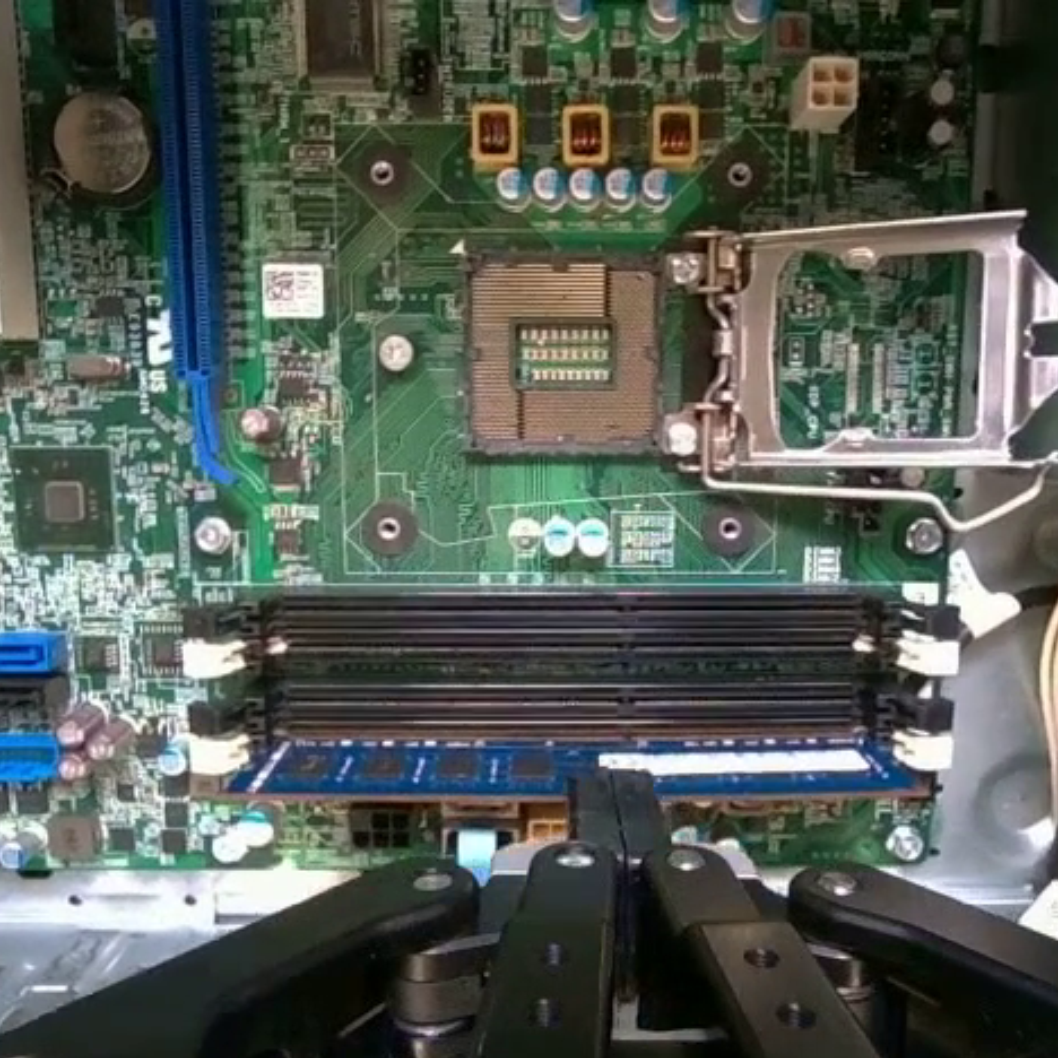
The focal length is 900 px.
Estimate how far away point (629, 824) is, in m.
0.141
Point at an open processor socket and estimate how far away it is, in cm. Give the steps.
Pixel: (557, 349)
Opposite edges: (562, 258), (562, 453)
Size in the image = 453 - 258 = 195 px
True size: about 4.1 cm
Depth = focal length * true size / size in the image = 900 * 4.1 / 195 = 18.9 cm
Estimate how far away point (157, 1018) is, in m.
0.081
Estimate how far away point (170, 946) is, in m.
0.214
